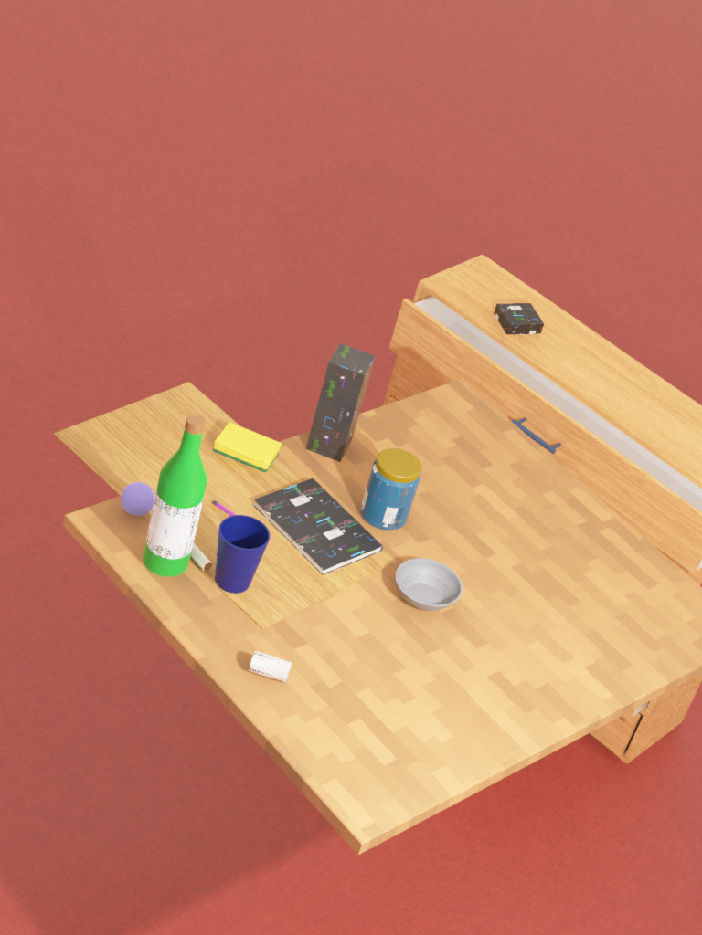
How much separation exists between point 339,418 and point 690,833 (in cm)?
136.6

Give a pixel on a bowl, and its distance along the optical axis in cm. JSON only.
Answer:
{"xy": [428, 584], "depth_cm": 322.9}

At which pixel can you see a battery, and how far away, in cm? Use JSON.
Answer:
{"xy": [200, 558], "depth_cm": 313.3}

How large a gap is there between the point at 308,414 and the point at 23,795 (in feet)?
4.95

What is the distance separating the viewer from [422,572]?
323.0cm

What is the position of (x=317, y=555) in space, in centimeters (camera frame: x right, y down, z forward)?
(-5.6, 14.9, 320.9)

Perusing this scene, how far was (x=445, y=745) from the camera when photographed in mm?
2956

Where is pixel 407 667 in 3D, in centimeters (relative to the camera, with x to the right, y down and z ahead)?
(9.1, 32.2, 307.1)

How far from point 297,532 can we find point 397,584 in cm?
20.2

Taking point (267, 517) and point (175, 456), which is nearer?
point (175, 456)

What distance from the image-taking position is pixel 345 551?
323.2 centimetres

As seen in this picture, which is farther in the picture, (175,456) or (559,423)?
(559,423)

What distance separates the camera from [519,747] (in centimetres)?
298.8

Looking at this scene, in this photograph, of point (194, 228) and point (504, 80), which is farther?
point (504, 80)

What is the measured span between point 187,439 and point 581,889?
151.6 cm

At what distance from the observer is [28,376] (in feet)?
15.81

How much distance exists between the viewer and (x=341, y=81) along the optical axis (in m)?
6.41

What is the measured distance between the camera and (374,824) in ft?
9.19

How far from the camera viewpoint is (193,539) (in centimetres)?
308.7
